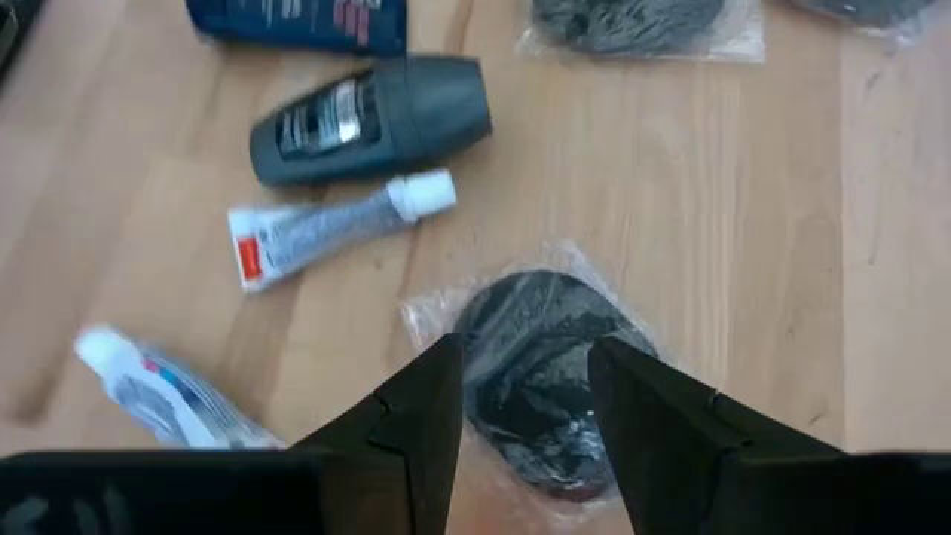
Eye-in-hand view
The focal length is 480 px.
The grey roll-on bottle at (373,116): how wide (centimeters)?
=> 4.3 centimeters
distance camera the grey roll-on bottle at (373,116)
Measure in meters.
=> 0.190 meters
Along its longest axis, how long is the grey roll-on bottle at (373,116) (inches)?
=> 4.1 inches
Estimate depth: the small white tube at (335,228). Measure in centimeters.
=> 19.5 centimeters
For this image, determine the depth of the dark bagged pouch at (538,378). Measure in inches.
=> 7.4 inches
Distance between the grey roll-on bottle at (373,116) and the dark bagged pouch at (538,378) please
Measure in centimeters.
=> 12.2 centimeters
